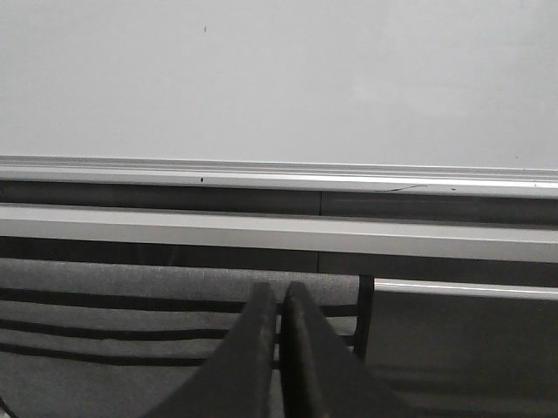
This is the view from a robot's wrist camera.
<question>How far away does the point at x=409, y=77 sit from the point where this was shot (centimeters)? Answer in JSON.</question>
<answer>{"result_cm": 24.8}</answer>
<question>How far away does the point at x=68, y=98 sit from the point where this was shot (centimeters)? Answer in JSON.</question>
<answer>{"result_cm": 27.6}</answer>
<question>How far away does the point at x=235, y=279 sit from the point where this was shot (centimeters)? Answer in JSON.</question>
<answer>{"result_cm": 35.4}</answer>
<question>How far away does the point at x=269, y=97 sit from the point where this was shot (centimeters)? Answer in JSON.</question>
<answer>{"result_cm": 26.3}</answer>
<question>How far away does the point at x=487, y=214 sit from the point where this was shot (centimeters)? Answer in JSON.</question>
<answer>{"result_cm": 30.5}</answer>
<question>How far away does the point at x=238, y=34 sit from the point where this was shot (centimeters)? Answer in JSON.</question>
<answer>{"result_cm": 24.4}</answer>
